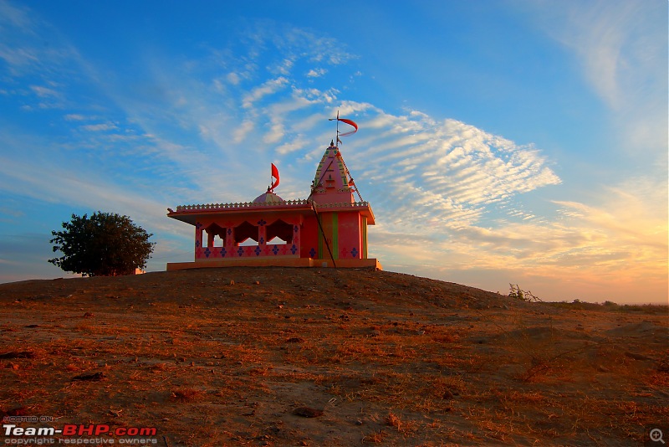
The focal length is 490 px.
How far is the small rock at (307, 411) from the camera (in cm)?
547.7
